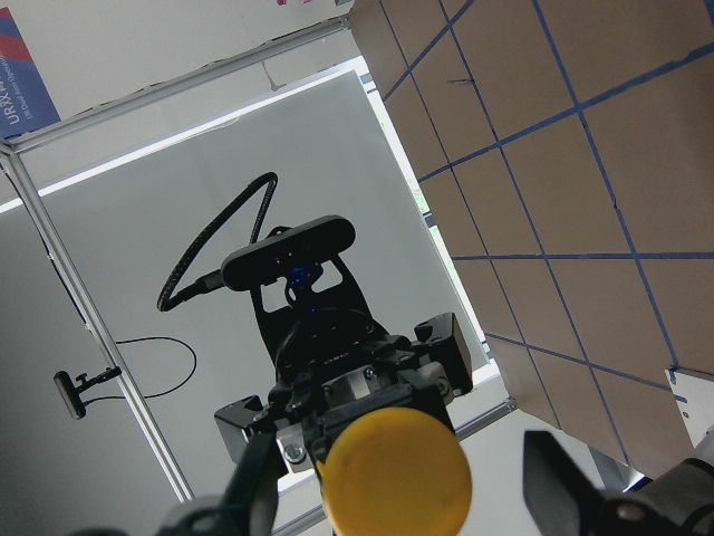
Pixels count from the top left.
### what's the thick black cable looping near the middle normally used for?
Carrying power or data

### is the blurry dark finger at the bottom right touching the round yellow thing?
No, there is a visible gap between them.

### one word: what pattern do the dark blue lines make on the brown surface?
Grid

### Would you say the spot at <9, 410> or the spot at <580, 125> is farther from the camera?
the spot at <9, 410>

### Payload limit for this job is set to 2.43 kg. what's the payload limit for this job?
2.43 kg

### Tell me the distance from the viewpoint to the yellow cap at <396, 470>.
128 millimeters

